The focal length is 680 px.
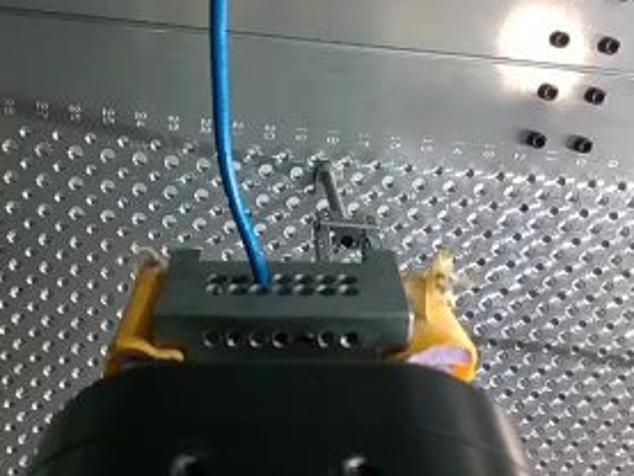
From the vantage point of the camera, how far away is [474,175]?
0.448 m

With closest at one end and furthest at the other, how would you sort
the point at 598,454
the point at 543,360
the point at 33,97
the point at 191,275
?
1. the point at 191,275
2. the point at 33,97
3. the point at 543,360
4. the point at 598,454

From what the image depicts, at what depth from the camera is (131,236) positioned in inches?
17.53

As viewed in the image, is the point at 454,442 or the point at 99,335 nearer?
the point at 454,442

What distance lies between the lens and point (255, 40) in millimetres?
408

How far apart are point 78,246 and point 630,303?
0.379 metres

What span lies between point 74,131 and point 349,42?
0.177 metres

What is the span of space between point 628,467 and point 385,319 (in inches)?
20.06

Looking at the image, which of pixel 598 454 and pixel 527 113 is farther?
pixel 598 454

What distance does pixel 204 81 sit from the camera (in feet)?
1.358

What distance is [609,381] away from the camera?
511mm

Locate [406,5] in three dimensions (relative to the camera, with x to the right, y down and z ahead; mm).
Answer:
(52, -136, 407)

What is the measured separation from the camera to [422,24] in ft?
1.351

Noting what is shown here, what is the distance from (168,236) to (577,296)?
283 millimetres

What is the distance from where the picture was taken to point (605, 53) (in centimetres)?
42.6

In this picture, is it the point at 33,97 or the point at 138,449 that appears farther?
the point at 33,97

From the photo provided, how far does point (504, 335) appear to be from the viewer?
0.492m

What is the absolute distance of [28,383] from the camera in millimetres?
479

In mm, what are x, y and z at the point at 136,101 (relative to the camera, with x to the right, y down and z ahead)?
(-110, -83, 415)

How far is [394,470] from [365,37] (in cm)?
36.8

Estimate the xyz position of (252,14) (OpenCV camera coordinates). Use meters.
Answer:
(-0.038, -0.130, 0.402)

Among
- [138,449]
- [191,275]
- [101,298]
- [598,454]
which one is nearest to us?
[138,449]
